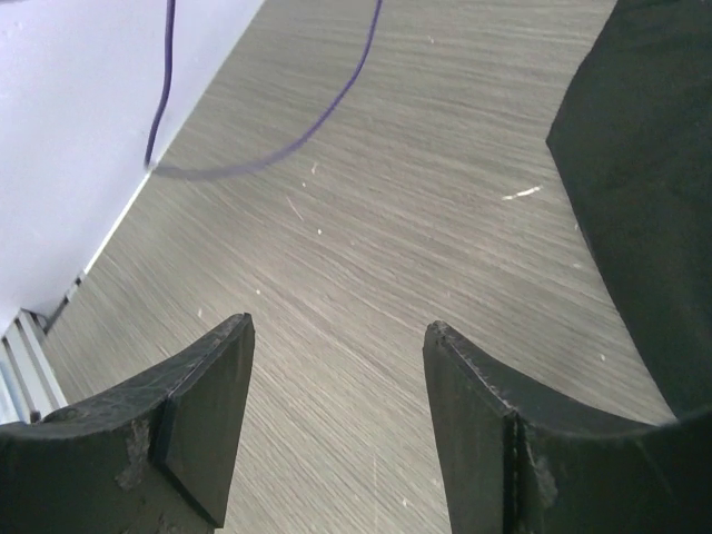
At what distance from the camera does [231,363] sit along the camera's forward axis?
12.2cm

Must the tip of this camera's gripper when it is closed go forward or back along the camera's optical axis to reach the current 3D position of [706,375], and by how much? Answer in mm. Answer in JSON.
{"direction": "forward", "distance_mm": 58}

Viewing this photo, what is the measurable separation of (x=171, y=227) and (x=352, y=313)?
0.265 metres

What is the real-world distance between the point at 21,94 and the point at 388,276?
0.484 m

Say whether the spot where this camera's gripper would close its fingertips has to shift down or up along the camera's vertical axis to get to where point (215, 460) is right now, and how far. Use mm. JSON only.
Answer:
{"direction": "down", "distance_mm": 24}

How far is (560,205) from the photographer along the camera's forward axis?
0.976 ft

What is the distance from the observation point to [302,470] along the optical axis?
1.059ft

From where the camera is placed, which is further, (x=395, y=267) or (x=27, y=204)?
(x=27, y=204)

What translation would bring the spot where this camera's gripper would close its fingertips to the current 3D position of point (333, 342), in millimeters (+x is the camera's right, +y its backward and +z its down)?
(-10, -199, 34)

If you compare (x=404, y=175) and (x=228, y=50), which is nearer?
(x=404, y=175)

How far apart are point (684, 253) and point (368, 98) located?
11.04 inches

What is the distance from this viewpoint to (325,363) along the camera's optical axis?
0.344m

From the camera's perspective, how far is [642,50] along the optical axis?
0.967 feet

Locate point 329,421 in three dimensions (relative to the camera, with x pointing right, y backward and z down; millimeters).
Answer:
(-18, -325, 105)

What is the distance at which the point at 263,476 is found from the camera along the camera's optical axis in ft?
1.106

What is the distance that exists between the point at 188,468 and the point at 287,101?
1.463 feet

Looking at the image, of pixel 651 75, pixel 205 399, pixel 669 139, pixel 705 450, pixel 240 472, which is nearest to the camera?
pixel 705 450

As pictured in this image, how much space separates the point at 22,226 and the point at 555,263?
61.3 centimetres

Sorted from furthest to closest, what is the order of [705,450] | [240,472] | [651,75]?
[240,472], [651,75], [705,450]

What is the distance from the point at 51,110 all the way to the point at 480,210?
51.9 cm

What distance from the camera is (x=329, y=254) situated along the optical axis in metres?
0.381

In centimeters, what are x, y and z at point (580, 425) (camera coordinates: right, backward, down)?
(3.2, -6.8, 2.2)

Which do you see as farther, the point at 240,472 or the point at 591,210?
the point at 240,472

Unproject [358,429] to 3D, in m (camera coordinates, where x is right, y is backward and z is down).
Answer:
(0.002, -0.312, 0.106)

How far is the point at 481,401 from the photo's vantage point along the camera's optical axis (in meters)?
0.088

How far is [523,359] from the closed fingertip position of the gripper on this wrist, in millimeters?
165

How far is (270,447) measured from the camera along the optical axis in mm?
342
